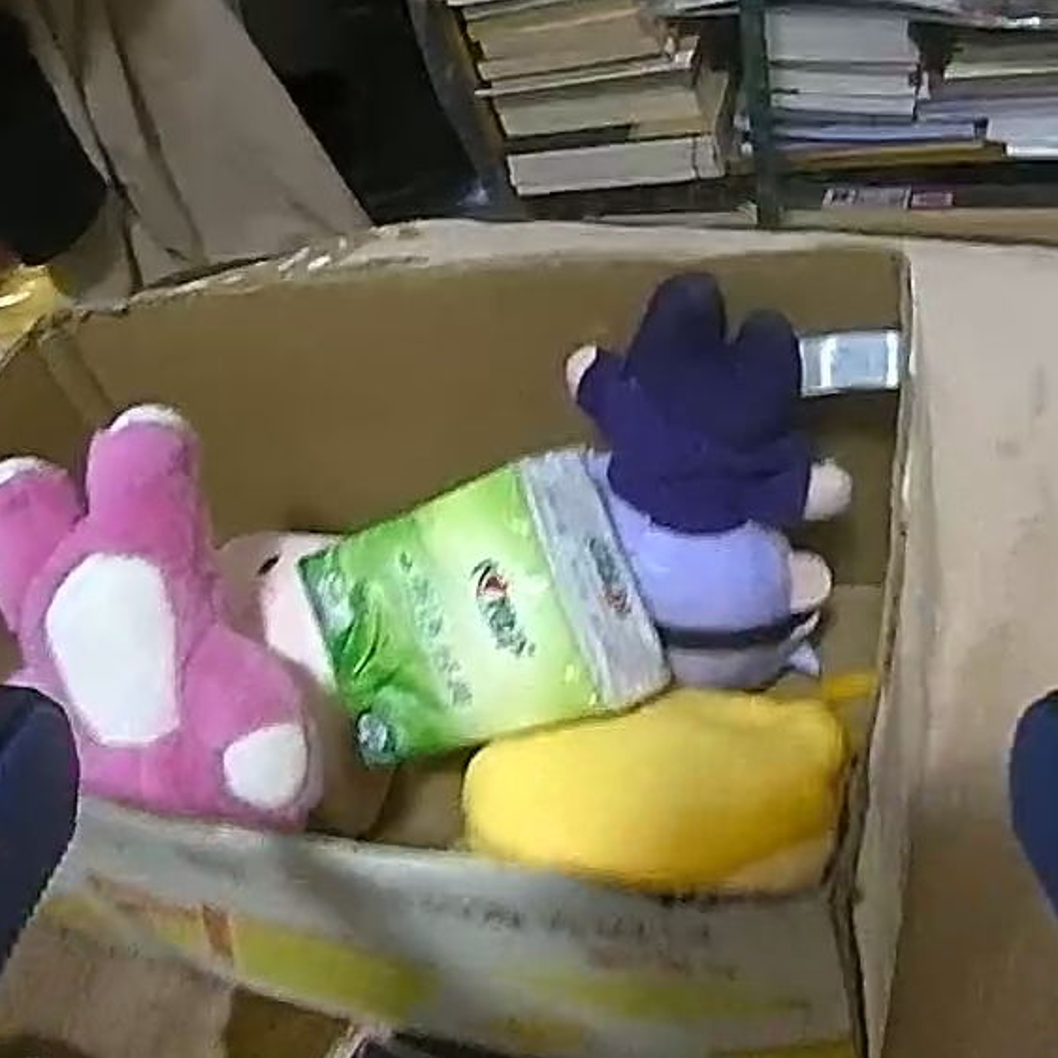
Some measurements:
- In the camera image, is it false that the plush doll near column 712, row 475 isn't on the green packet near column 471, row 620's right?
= yes
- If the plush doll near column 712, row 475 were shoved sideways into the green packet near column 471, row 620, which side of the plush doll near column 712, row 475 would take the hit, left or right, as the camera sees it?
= left
